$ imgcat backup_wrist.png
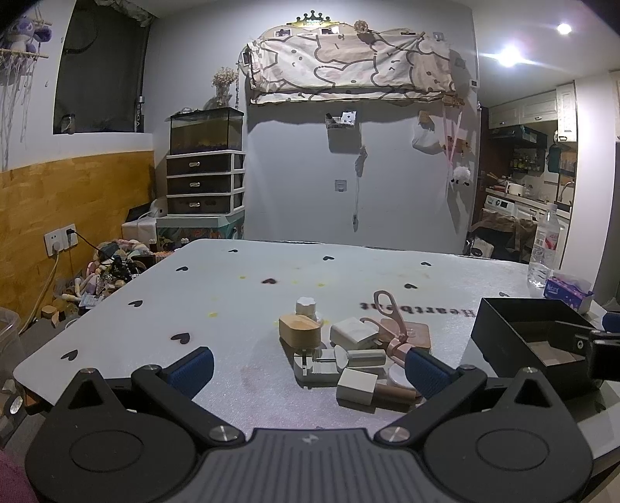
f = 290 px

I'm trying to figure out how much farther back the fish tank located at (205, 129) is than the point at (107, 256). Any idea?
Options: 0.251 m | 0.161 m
0.161 m
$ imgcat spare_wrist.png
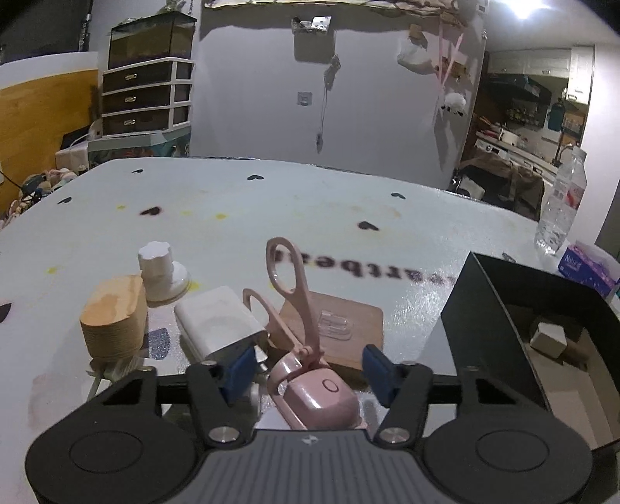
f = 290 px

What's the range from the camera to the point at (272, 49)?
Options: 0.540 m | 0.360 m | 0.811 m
0.811 m
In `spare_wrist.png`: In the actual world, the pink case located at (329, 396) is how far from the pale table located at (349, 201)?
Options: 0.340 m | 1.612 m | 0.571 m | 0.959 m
0.340 m
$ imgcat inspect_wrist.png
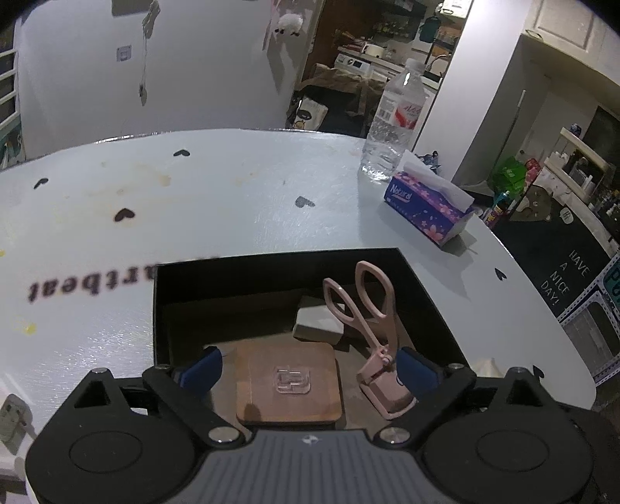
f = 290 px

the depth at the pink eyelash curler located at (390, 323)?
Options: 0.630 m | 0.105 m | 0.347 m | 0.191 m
0.191 m
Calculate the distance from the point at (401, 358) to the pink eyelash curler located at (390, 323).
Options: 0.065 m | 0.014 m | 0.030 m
0.065 m
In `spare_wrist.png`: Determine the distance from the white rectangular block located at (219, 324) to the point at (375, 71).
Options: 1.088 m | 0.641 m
1.088 m
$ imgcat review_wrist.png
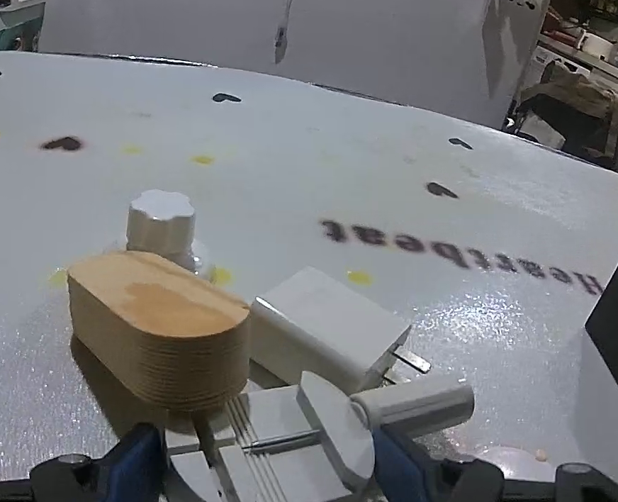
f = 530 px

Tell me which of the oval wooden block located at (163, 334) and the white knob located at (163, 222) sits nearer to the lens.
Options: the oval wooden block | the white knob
the oval wooden block
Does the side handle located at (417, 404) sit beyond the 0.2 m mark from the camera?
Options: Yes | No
No
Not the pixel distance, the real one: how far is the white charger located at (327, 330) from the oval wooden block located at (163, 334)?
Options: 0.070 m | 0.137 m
0.070 m
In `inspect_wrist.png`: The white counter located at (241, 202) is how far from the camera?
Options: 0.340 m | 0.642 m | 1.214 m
0.340 m
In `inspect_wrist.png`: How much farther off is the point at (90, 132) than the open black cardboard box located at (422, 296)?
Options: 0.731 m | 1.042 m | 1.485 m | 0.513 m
0.513 m
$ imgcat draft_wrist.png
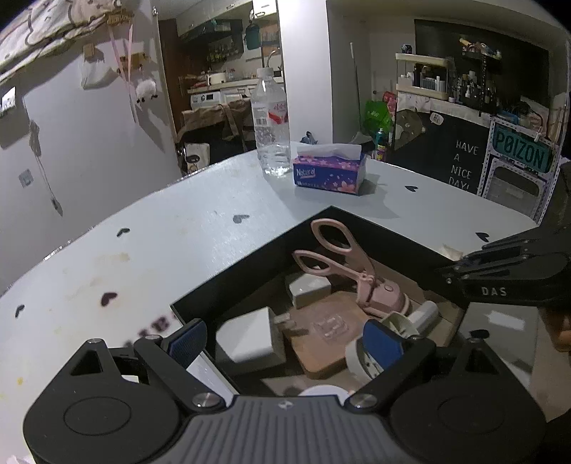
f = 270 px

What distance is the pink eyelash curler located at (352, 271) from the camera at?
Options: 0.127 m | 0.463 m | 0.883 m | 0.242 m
0.242 m
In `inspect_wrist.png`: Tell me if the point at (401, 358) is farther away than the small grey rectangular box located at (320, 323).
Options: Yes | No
No
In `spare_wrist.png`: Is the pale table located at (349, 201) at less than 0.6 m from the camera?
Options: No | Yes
Yes
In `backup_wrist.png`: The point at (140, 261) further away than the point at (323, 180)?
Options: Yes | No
No
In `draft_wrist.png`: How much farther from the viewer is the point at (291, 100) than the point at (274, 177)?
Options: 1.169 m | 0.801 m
1.169 m
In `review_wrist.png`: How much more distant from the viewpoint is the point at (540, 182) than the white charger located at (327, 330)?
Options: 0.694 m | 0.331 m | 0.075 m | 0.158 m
0.331 m
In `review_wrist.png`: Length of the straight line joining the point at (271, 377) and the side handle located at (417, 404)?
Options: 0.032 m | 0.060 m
0.060 m
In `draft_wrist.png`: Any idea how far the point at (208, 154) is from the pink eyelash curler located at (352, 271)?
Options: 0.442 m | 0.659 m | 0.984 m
0.984 m
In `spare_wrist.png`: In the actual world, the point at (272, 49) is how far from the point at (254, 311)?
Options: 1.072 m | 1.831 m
1.072 m
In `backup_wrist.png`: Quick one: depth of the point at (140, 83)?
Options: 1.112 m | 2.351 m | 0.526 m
1.112 m
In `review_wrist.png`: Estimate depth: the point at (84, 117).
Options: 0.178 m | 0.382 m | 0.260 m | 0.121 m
0.382 m
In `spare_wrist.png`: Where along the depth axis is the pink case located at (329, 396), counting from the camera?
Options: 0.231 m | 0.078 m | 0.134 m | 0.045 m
0.134 m
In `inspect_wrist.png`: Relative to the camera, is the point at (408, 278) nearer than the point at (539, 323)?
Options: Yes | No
Yes
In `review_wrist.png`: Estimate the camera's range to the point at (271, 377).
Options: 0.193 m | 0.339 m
0.193 m
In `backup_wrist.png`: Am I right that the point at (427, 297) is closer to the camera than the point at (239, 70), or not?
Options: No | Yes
Yes
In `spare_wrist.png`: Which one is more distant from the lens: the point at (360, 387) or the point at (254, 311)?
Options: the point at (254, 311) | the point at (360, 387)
the point at (254, 311)
